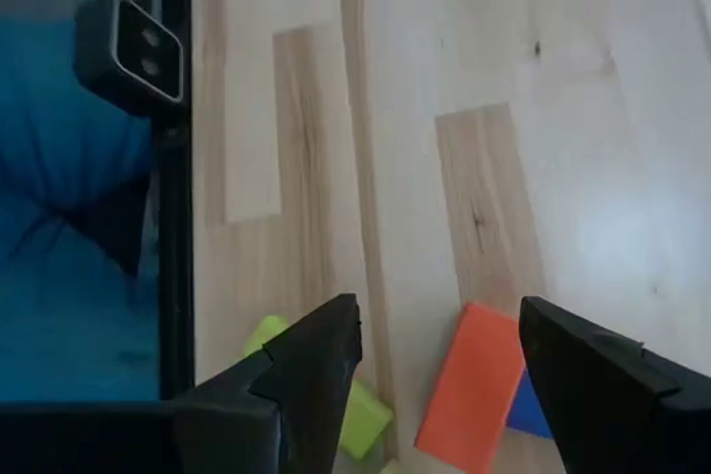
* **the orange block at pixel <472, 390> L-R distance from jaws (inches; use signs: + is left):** -0.6
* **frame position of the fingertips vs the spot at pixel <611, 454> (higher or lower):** higher
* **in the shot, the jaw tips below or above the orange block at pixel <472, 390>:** above
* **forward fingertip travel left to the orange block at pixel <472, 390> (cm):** 3.6
